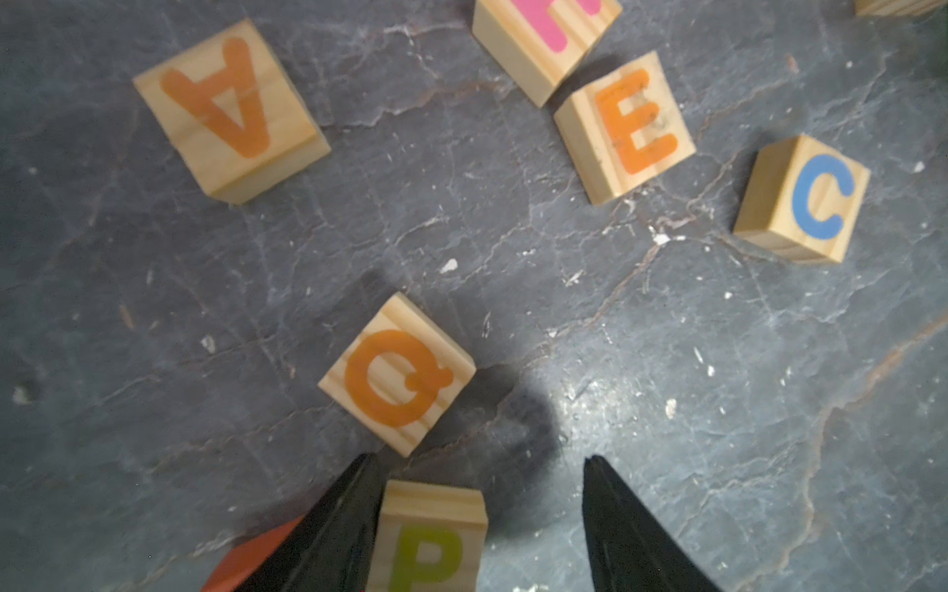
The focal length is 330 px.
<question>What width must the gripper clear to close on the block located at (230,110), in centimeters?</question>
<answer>3.1 cm</answer>
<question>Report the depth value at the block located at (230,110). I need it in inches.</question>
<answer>3.1 in</answer>
